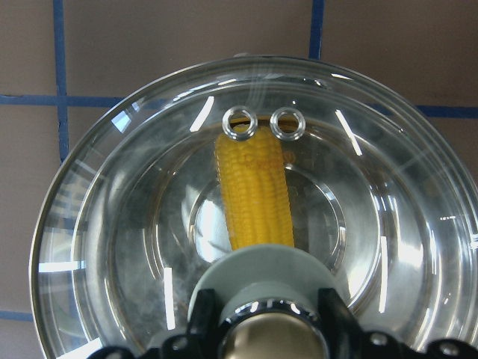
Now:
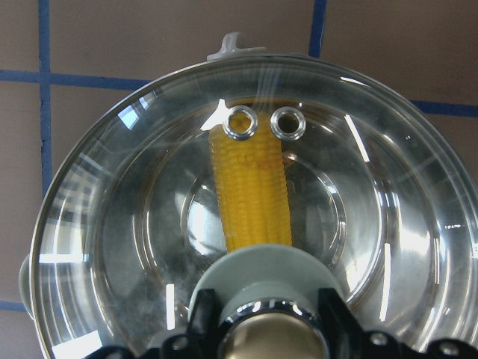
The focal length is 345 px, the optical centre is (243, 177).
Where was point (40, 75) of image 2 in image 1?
[57, 99]
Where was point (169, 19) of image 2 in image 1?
[175, 40]
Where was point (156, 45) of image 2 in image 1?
[164, 65]
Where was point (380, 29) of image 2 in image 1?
[377, 39]
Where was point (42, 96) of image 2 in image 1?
[59, 118]
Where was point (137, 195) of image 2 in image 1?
[152, 207]
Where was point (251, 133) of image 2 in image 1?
moved
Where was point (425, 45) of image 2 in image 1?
[422, 52]
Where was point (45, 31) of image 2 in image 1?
[61, 57]
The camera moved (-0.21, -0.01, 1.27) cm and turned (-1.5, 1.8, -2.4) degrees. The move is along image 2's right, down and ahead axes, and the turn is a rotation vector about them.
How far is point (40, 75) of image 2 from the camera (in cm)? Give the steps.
Same point in image 1: (57, 99)
Lens distortion: small
Without the rotation = (57, 99) rotated by (1.5, -1.8, 2.4) degrees = (45, 80)
Parallax in x = 45 - 40 = 5 px, too small to triangulate
Depth ~ 31.4 cm
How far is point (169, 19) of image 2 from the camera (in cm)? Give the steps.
Same point in image 1: (175, 40)
Lens distortion: small
Without the rotation = (175, 40) rotated by (1.5, -1.8, 2.4) degrees = (169, 25)
Parallax in y = 25 - 19 = 6 px, too small to triangulate
Depth ~ 29.7 cm
